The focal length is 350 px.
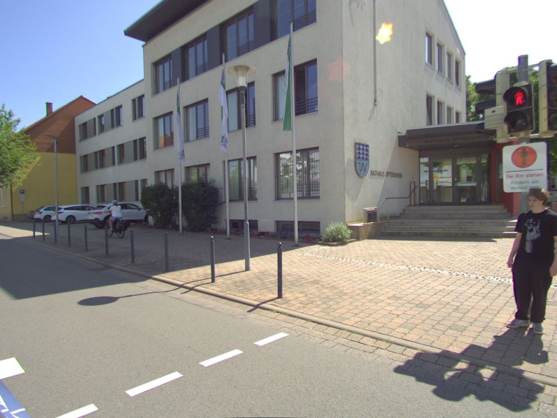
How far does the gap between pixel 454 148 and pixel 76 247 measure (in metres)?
17.4

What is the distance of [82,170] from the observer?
120 feet

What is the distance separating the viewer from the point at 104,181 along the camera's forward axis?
107ft

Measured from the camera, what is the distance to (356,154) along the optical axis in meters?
12.9

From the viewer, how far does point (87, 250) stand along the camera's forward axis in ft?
39.6

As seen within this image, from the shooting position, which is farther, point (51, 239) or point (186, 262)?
point (51, 239)

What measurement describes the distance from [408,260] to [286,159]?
7270mm

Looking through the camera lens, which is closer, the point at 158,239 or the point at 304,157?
the point at 304,157

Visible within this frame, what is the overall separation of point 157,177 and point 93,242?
7562 mm

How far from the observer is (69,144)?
37058 millimetres

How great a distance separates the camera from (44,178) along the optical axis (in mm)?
35274

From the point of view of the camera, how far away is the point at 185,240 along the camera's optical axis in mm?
14418

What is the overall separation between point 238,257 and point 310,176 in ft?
17.5

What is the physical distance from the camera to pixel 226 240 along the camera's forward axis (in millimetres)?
13711

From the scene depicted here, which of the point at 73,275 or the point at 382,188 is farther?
the point at 382,188

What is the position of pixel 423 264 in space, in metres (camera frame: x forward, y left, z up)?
(8.27, -3.39, -1.26)

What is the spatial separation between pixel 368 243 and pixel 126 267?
7.70 m

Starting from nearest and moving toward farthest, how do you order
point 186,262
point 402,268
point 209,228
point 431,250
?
1. point 402,268
2. point 186,262
3. point 431,250
4. point 209,228

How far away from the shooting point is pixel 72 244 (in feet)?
46.6

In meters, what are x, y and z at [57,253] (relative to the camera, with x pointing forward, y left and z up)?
(12.13, 7.91, -1.54)

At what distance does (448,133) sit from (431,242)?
16.2 ft

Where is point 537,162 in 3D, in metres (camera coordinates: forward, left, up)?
(4.32, -3.12, 0.55)

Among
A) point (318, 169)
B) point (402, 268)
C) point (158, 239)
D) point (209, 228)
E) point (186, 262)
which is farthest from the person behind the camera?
point (209, 228)
